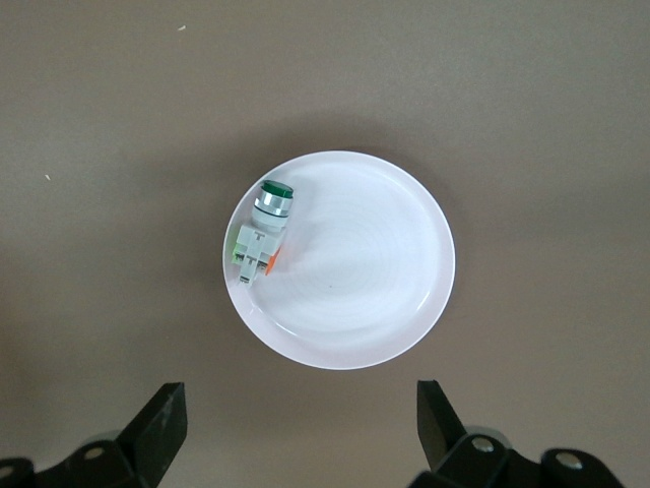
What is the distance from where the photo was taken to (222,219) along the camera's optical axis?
0.326 m

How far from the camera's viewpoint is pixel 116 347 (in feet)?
1.214

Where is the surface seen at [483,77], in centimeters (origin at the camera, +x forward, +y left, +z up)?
(28.1, -11.3, 12.1)

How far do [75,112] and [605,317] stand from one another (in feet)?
1.527

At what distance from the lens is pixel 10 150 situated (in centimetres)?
31.9

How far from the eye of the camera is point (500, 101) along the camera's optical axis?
28.5cm

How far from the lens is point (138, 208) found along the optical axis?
327 millimetres

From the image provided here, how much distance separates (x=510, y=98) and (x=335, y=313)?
21.6cm

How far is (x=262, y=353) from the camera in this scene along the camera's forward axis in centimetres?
36.2

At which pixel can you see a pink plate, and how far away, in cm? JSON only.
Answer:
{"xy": [355, 295], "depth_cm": 33.5}

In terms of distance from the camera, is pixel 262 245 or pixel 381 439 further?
pixel 381 439

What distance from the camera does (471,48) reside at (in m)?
0.276

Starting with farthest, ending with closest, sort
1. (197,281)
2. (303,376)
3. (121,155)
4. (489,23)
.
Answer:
(303,376)
(197,281)
(121,155)
(489,23)

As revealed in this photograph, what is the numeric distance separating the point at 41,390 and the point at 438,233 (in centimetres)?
41.4

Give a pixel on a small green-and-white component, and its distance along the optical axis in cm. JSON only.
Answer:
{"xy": [262, 229], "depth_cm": 29.2}

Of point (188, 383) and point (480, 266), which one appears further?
point (188, 383)

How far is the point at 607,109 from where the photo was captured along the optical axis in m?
0.282

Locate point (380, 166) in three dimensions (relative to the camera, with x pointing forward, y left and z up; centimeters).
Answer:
(29.3, -4.0, 5.9)

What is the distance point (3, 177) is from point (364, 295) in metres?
0.319
